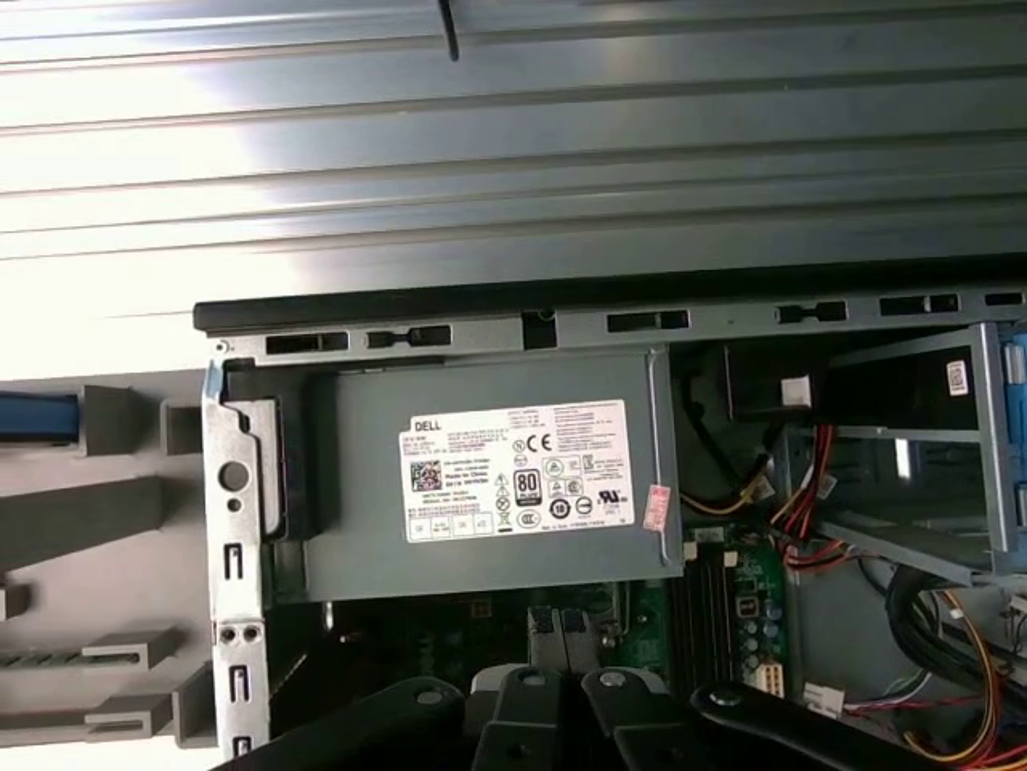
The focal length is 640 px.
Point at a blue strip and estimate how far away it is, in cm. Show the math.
Location: (32, 415)
Opposite edges: (39, 442), (40, 395)
Span in the image = √((40 − 39)² + (442 − 395)²) = 47 px
Physical span ≈ 2.3 cm
Distance = focal length × physical span ÷ span in the image = 640 × 2.3 ÷ 47 = 31.3 cm
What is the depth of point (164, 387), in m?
0.369
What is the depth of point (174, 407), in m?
0.330
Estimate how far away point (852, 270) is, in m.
0.210
